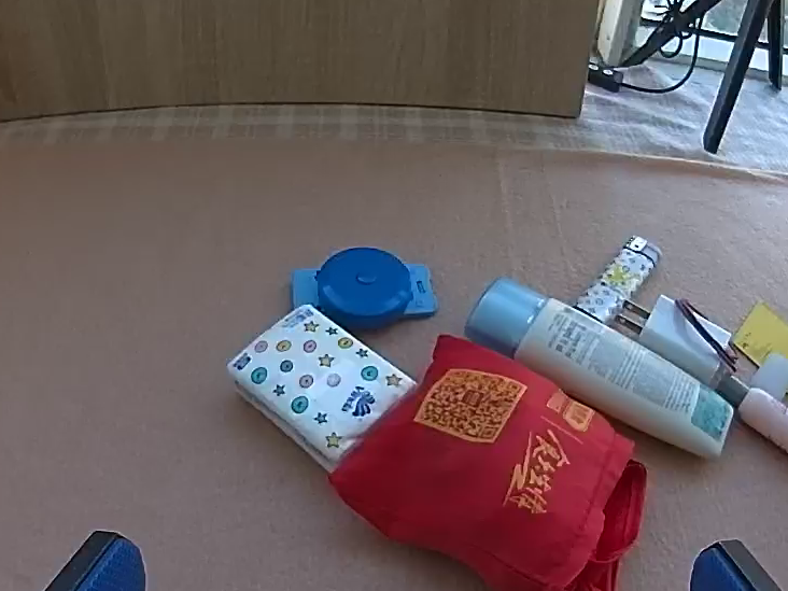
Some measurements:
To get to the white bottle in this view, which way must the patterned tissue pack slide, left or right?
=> right
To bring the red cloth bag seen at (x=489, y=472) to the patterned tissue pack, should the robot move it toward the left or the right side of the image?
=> left
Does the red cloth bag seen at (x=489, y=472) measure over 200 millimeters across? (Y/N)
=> N
